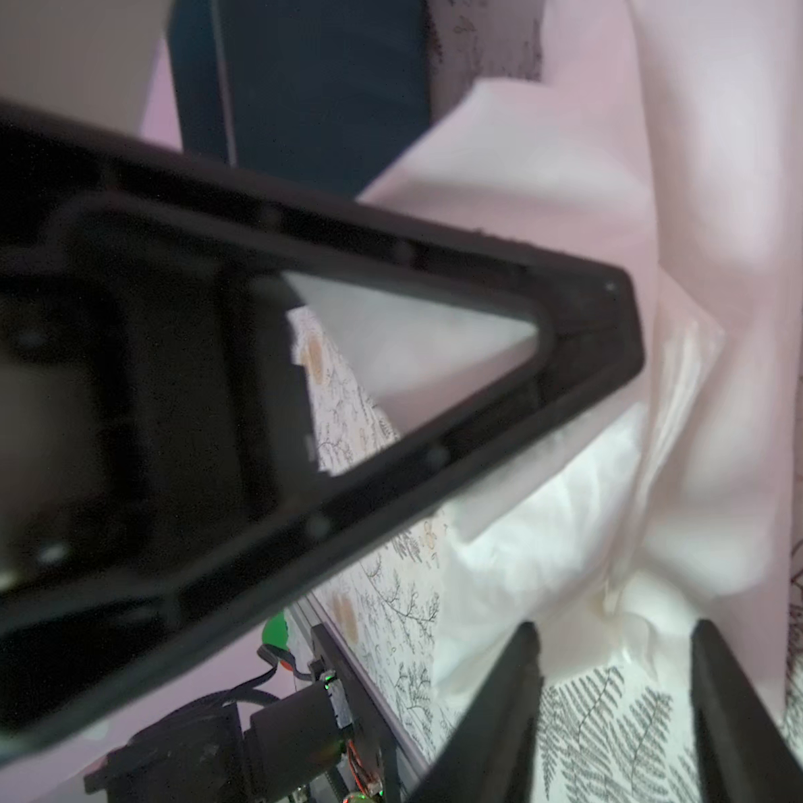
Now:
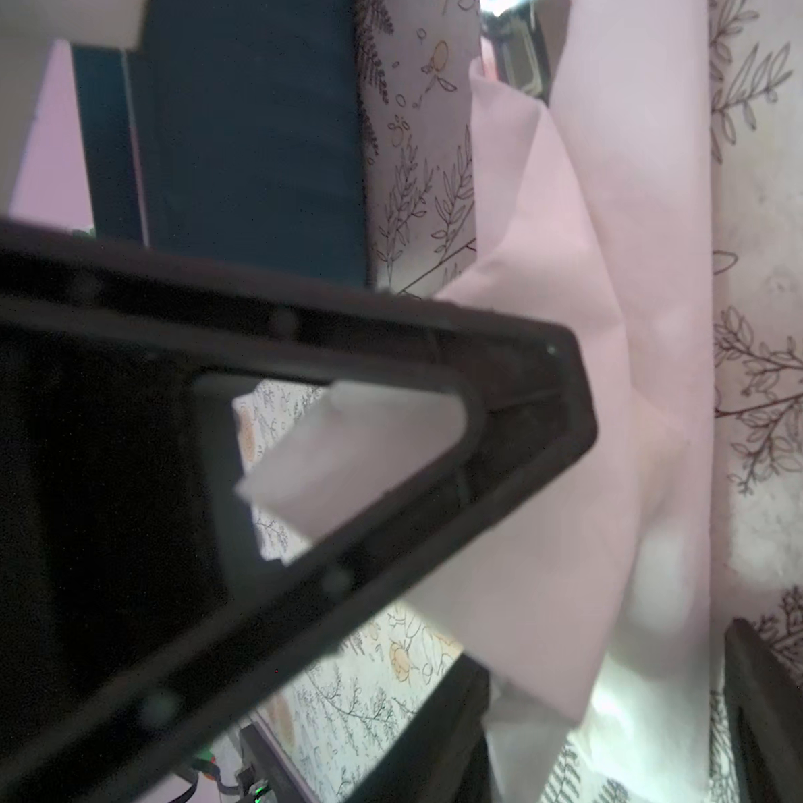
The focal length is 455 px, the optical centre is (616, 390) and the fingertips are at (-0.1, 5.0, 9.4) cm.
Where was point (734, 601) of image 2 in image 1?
[799, 508]
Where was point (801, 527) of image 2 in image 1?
out of view
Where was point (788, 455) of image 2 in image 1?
out of view
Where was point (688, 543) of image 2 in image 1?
[753, 450]
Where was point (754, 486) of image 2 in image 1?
out of view
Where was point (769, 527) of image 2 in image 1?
out of view
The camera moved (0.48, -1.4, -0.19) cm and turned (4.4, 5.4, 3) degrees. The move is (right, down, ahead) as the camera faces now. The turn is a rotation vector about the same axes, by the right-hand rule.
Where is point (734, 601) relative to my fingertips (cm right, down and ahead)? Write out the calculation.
Match in image 1: (799, 508)
Lens distortion: small
Without the rotation = (799, 508) rotated by (-4.4, -5.4, -3) degrees = (761, 533)
Parallax in y = 533 - 601 = -68 px
Pixels from centre = 533 - 390 = 143 px
Depth = (focal length * move down - pixels from centre * move ahead) / parallax = (455 * (-1.4) - 143 * (-0.19)) / (-68) = (-637 - (-27.17)) / (-68) = -609.83 / (-68) = 9.0 cm
Right of the camera ~ 2.3 cm
Down from the camera ~ 3.9 cm
From the fingertips = (right, down, depth) - fingertips = (2.3, 3.9, 9.0) - (-0.1, 5.0, 9.4) = (2.4, -1.1, -0.4) cm
Between the fingers? maybe
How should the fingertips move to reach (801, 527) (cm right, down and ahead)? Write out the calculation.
Match in image 1: out of view, so can't triangulate
Estimated depth ~ 8.7 cm
Right of the camera = (x - centre x) * depth / focal length = (801 - 616) * 8.7 / 455 = 3.5 cm
Down from the camera = (y - centre y) * depth / focal length = (527 - 390) * 8.7 / 455 = 2.6 cm
From the fingertips = (right, down, depth) - fingertips = (3.5, 2.6, 8.7) - (-0.1, 5.0, 9.4) = (3.6, -2.4, -0.7) cm
Between the fingers? no
